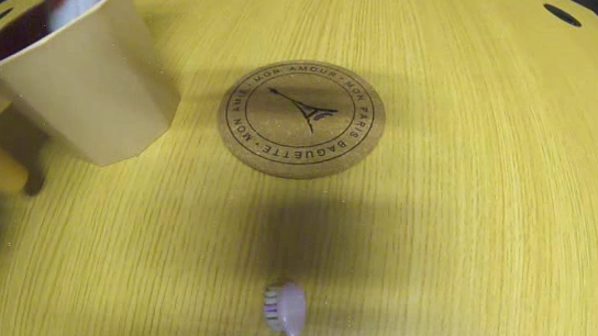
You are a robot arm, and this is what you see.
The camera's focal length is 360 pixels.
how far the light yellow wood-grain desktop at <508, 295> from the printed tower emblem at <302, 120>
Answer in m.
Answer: 0.150
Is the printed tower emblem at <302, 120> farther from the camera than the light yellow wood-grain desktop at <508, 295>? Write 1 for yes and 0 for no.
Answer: 1
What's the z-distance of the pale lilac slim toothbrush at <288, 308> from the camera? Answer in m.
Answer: 0.133
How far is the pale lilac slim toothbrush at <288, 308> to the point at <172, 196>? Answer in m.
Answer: 0.091
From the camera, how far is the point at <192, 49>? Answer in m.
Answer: 0.246
